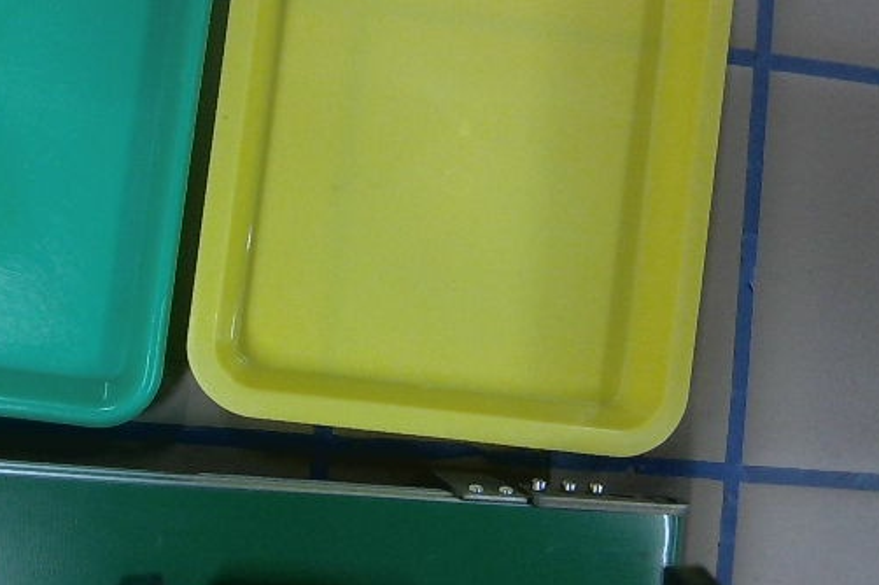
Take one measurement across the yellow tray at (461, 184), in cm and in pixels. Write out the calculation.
Actual span ≈ 26.1 cm
Opposite edges: (217, 115), (711, 169)
Span in the image = √((711 − 217)² + (169 − 115)²) = 497 px
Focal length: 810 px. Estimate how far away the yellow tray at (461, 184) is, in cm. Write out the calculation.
Distance from the camera = focal length × actual span / span in the image = 810 × 26.1 / 497 = 42.5 cm
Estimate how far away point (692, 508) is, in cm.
46.1
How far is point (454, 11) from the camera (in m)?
0.447
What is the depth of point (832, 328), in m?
0.472
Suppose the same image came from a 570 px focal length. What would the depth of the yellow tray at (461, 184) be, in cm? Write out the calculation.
Distance from the camera = focal length × actual span / span in the image = 570 × 26.1 / 497 = 29.9 cm
